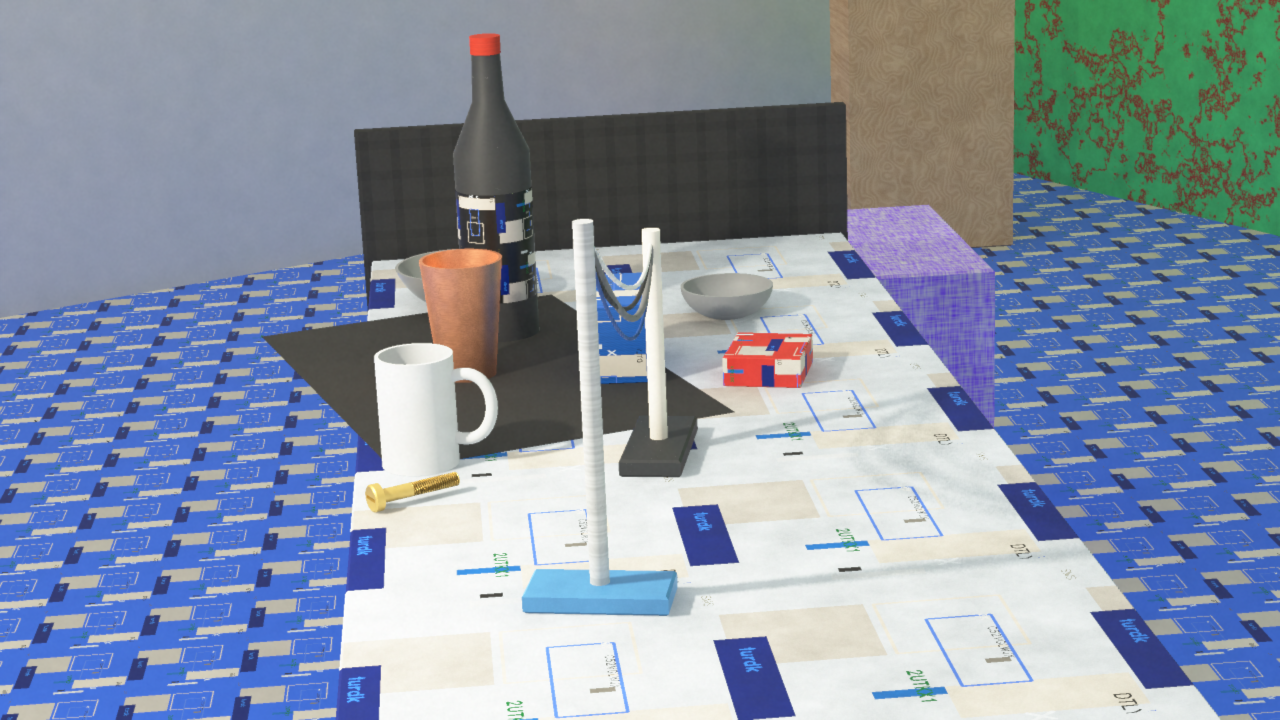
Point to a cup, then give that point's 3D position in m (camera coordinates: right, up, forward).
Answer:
(464,305), at (-0.163, 0.051, 2.103)

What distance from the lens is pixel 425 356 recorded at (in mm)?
1919

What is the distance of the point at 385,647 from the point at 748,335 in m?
0.695

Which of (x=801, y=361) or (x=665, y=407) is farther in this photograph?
(x=801, y=361)

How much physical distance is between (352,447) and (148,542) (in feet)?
1.701

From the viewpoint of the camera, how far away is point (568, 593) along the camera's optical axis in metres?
1.591

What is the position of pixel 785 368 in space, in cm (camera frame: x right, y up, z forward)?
(13.3, -0.8, 207.3)

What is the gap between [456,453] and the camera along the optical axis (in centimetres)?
190.4

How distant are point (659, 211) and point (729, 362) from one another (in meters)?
0.587

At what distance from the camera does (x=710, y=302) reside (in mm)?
2278

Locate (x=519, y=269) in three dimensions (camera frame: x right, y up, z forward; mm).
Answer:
(-120, 90, 2246)

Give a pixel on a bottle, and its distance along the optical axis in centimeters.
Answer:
[497, 191], 221.6 centimeters

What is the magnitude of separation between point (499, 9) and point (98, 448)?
1.833 meters

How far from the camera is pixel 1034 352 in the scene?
4451mm

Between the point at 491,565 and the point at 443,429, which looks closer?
the point at 491,565

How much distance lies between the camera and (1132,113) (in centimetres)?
560.5

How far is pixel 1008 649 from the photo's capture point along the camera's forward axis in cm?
150.7

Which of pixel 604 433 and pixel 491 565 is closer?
pixel 491 565

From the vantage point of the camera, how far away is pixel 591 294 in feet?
5.057
